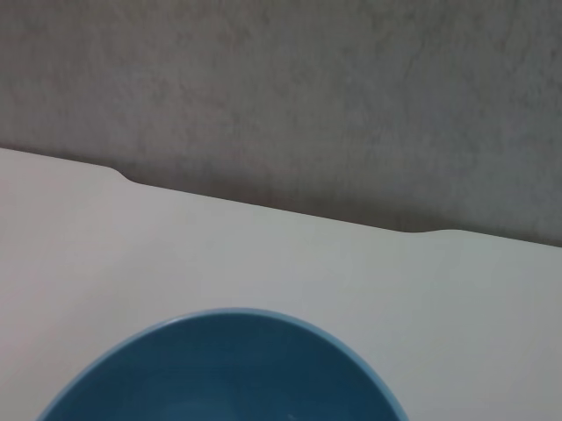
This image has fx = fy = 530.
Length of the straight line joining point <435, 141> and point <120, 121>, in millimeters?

369mm.

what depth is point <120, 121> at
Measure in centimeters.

64.3cm.

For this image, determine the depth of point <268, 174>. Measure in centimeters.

59.8cm.

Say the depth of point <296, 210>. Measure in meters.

0.612m.

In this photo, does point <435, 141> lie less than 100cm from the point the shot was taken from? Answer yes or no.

Yes.

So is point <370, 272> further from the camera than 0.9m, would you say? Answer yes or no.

No.

